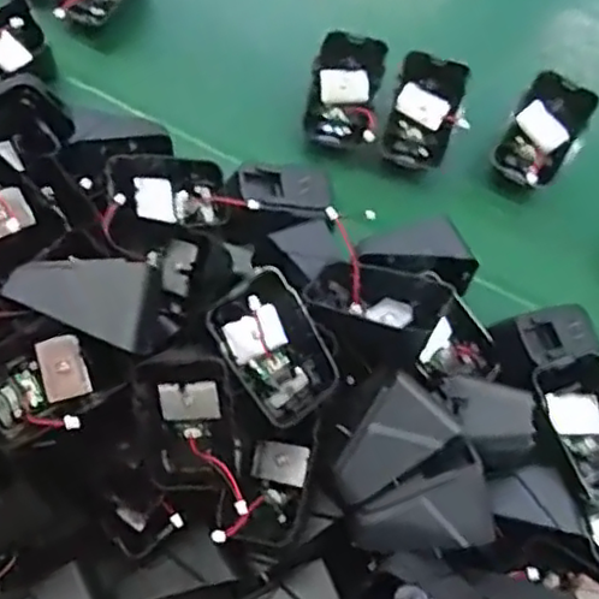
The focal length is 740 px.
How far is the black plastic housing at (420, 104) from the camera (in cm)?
46.7
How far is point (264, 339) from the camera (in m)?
0.34
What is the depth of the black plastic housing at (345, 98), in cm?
46.9
